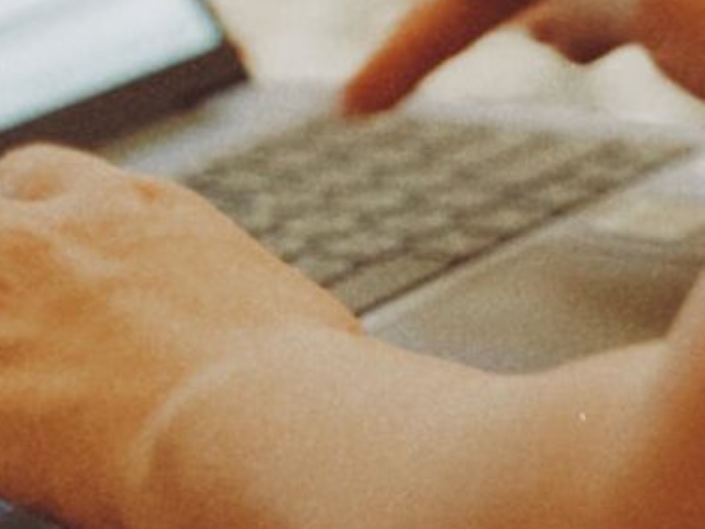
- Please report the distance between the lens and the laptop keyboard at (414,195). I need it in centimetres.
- Looks like 90.1 cm.
